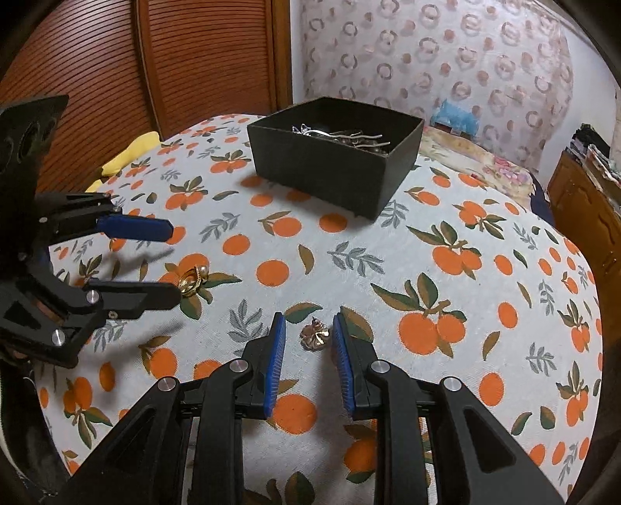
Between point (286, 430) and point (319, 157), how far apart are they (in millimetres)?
176

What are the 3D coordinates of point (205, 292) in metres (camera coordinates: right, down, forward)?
(-0.068, 0.020, 0.147)

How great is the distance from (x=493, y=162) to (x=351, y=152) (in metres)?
1.251

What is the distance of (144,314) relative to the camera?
13.6cm

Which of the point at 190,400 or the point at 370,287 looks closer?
the point at 190,400

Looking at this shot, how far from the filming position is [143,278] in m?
0.155

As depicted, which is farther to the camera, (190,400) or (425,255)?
(425,255)

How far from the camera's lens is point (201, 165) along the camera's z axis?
0.836 ft

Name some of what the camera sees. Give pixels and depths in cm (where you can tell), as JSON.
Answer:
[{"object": "yellow cloth", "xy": [128, 155], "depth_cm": 47.5}, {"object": "ring", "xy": [193, 281]}, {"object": "wooden louvred door", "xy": [194, 58]}]

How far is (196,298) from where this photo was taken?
14.4cm

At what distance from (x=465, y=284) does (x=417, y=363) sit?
70mm

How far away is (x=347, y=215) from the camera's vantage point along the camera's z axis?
7.32 inches

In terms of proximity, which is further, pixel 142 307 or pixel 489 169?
pixel 489 169

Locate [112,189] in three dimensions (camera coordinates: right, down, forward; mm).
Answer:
(-292, -107, 253)

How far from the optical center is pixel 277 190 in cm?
21.0

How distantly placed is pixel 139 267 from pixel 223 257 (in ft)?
0.261

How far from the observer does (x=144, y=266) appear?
162 millimetres

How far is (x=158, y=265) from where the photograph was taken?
0.162 metres
